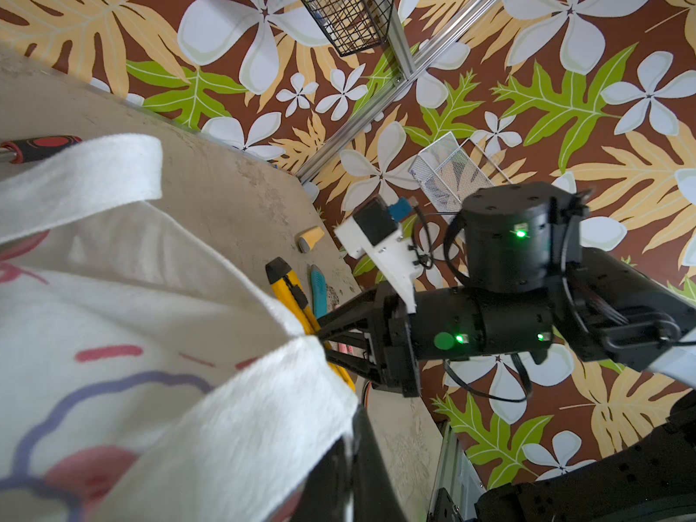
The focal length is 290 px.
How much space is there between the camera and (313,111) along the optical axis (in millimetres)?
694

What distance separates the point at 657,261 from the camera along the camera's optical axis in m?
0.55

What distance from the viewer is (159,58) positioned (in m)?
0.43

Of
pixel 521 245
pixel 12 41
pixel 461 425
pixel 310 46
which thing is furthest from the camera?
pixel 461 425

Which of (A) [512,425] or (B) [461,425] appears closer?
(A) [512,425]

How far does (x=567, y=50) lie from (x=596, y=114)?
0.486ft

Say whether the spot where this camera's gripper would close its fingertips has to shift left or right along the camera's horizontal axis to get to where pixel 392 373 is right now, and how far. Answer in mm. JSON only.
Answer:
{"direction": "right", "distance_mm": 33}

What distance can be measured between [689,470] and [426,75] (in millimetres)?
799

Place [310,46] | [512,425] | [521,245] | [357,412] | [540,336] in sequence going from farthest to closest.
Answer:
[512,425] → [310,46] → [540,336] → [521,245] → [357,412]

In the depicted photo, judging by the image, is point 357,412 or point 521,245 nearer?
point 357,412

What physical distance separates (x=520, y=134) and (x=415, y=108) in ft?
0.85

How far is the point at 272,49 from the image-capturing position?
513mm

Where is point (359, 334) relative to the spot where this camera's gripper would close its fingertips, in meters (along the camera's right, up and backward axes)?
(0.010, -0.012, -0.168)

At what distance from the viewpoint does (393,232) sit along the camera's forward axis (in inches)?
9.13

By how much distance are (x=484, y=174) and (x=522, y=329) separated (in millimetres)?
558

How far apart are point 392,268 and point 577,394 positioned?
63.8 cm

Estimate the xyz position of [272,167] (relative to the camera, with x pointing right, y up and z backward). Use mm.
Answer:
(-184, 215, -712)

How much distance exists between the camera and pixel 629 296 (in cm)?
20.0

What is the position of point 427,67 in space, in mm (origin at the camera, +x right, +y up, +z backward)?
(203, 464, -740)

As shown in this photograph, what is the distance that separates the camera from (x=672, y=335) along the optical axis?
0.18 metres

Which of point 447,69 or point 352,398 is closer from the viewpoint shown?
point 352,398

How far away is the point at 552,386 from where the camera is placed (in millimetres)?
628

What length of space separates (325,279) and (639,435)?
0.67 meters

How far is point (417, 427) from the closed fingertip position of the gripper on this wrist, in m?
0.58

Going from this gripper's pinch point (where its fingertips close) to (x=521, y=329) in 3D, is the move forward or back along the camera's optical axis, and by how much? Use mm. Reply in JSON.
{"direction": "forward", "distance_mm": 112}

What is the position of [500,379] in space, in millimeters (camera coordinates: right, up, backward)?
(350, -255, -671)

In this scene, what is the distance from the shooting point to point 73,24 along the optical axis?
0.35m
